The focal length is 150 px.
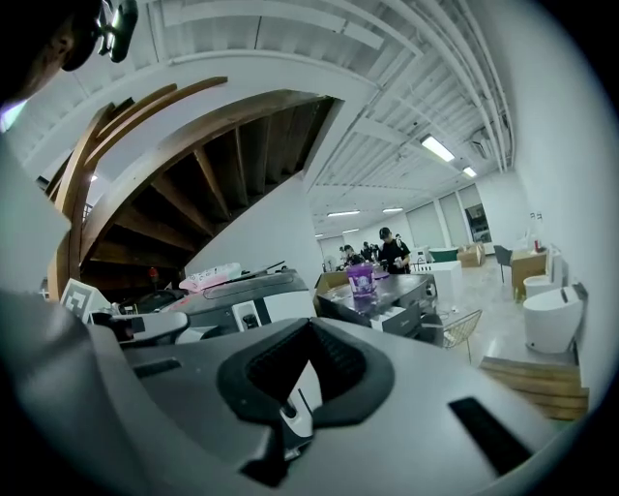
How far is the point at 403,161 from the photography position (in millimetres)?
2401

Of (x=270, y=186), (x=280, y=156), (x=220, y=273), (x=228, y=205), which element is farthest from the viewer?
(x=270, y=186)

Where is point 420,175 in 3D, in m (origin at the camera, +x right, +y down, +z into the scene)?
(2.836, -1.766, 2.982)

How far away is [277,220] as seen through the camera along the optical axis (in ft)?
6.297

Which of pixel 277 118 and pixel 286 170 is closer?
pixel 277 118

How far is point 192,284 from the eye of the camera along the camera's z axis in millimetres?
515

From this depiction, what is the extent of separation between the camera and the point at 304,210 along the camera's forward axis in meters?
2.110

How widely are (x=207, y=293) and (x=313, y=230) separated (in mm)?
1783

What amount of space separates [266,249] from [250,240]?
23.3cm

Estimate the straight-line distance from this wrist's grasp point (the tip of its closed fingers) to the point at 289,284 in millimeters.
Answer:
521

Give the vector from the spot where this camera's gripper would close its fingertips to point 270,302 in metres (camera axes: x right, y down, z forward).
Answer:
(-0.137, 0.161, 0.405)

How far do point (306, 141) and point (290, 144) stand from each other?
31.8 centimetres

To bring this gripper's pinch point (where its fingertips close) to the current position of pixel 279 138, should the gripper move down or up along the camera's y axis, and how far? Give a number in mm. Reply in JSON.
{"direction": "up", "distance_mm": 1042}

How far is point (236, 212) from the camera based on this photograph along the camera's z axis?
5.569ft

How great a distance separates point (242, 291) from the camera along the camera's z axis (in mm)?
496

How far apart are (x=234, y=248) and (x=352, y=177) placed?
2.635 meters

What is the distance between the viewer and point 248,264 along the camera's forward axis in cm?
169.3

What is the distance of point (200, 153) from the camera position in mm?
656

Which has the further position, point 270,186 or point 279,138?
point 270,186

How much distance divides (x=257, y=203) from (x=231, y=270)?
56.99 inches

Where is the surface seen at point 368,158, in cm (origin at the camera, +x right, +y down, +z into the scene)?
(106.6, -154.3, 226.6)

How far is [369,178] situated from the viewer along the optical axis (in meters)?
2.992

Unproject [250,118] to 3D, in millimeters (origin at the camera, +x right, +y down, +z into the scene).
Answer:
(-339, -739, 660)

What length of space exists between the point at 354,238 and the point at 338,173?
126.46 inches

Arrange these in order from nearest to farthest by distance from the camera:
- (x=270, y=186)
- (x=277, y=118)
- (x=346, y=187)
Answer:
(x=277, y=118) < (x=270, y=186) < (x=346, y=187)

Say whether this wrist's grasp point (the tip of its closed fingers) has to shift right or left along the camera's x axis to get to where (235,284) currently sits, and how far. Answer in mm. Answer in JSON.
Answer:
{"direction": "left", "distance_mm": 285}

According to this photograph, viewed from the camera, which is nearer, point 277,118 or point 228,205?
point 277,118
